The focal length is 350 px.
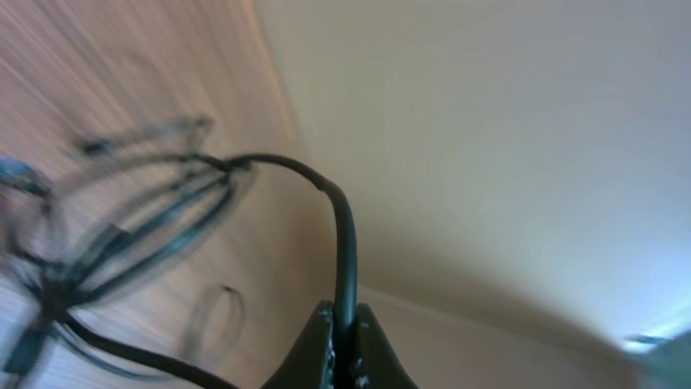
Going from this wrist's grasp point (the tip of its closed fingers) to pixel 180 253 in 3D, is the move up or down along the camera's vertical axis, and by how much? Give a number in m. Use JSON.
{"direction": "down", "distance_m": 0.037}

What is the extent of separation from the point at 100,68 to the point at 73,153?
77 millimetres

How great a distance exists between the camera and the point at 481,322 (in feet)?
3.158

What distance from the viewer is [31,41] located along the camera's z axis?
25.1 centimetres

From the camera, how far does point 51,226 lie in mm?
286

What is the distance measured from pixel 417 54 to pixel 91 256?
41.2 centimetres

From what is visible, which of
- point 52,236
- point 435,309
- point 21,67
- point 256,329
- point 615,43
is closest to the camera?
point 21,67

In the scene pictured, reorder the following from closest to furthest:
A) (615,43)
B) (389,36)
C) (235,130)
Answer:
(615,43) < (389,36) < (235,130)

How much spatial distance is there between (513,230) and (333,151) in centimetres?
35.3

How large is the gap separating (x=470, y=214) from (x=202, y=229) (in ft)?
1.469

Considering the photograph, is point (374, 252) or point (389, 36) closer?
point (389, 36)

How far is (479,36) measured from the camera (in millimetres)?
385

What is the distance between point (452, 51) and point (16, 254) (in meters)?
0.459

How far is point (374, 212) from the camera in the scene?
0.745 m

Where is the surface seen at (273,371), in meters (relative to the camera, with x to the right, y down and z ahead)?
(-0.152, 0.367, 0.729)

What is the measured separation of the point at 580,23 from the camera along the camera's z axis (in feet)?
1.118

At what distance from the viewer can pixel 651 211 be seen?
1.581ft

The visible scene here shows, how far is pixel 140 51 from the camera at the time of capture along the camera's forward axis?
32.8 centimetres

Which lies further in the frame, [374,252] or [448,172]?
[374,252]

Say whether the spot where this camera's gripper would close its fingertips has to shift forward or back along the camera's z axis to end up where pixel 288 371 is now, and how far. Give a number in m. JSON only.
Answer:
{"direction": "back", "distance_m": 0.037}

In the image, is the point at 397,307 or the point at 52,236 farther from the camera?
the point at 397,307

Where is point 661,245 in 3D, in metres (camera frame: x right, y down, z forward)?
(0.478, 0.076, 0.525)

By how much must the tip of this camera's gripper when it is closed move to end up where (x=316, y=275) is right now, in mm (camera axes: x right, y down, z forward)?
(-70, 158, 750)

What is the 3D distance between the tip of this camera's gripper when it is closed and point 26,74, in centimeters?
30.4

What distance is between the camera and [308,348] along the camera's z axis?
0.066 m

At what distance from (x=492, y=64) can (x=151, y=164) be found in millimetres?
394

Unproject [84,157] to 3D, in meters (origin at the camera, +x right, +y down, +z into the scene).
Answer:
(-0.226, -0.033, 0.299)
